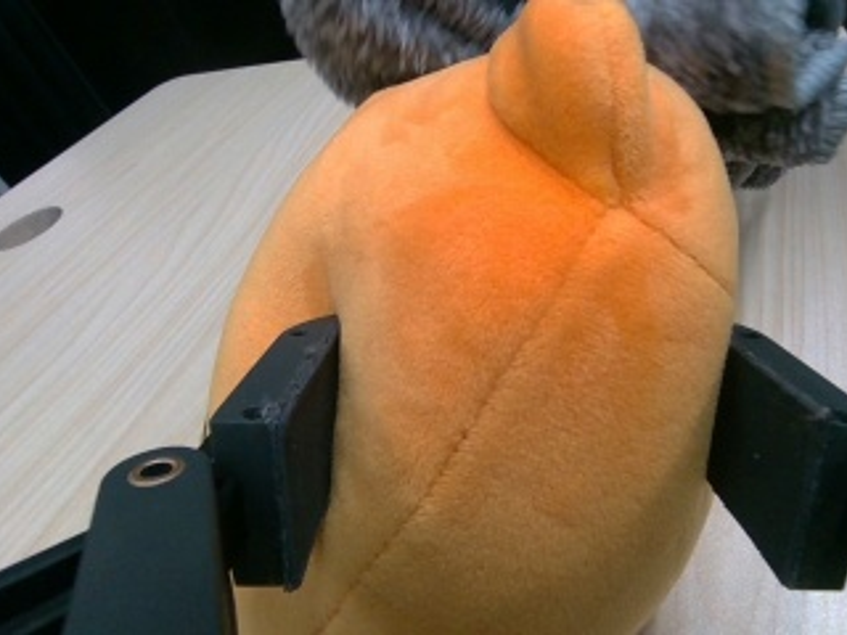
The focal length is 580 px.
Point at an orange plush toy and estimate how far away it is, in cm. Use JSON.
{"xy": [501, 228], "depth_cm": 7.6}
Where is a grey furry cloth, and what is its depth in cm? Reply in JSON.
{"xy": [414, 33], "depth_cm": 13.0}
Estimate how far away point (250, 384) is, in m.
0.074
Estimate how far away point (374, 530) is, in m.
0.078
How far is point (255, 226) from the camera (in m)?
0.320
